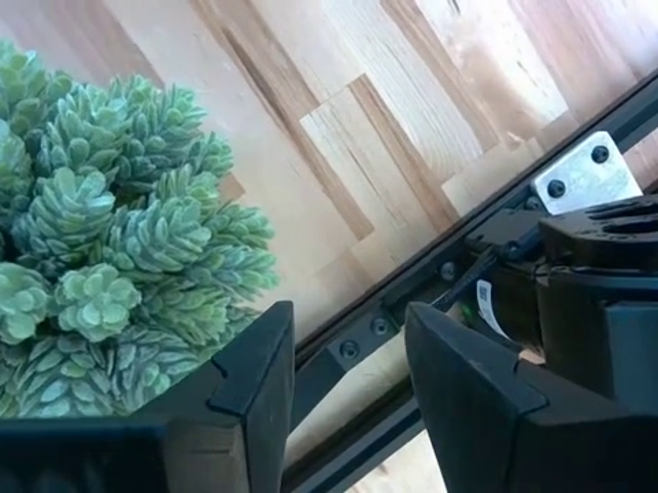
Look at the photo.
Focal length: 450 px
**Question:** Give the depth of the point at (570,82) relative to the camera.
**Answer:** 254 millimetres

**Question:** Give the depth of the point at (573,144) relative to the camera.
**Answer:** 239 millimetres

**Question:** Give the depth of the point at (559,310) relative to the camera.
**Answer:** 119 millimetres

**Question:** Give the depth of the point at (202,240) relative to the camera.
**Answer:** 116 millimetres

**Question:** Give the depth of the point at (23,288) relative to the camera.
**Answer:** 103 millimetres

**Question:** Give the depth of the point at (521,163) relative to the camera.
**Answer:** 255 millimetres

